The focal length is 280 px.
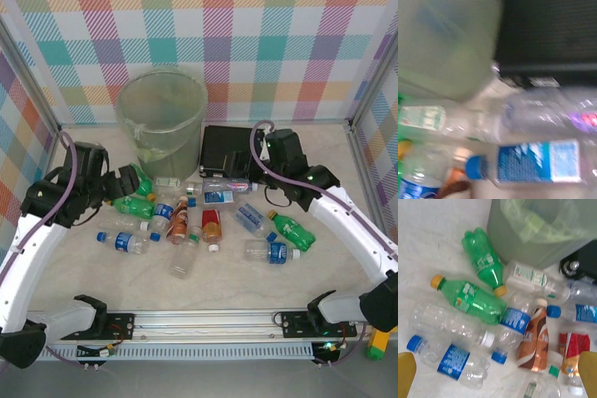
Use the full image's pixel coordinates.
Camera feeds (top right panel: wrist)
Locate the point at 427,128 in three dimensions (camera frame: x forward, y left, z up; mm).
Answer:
(370, 91, -39)

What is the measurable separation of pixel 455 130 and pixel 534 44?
146mm

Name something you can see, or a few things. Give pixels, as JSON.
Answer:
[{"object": "clear bottle", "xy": [581, 117]}]

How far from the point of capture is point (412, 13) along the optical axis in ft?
0.880

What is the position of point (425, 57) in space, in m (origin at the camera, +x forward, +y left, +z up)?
(0.313, 0.078, 0.046)

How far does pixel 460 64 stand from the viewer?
0.350 metres

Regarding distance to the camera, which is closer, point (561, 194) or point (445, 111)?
point (561, 194)

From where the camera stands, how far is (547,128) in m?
0.309

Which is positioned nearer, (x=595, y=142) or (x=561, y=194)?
(x=595, y=142)

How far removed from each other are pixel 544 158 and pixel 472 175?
0.102 meters

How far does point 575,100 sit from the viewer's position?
29.3cm

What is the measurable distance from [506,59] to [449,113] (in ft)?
0.333

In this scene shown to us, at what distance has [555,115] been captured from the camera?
30.2 cm

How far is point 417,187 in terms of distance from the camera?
35.6 cm

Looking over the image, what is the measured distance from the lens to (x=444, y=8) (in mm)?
292

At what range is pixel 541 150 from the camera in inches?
11.43

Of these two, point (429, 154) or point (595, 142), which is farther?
point (429, 154)

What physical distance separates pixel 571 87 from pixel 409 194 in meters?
0.240
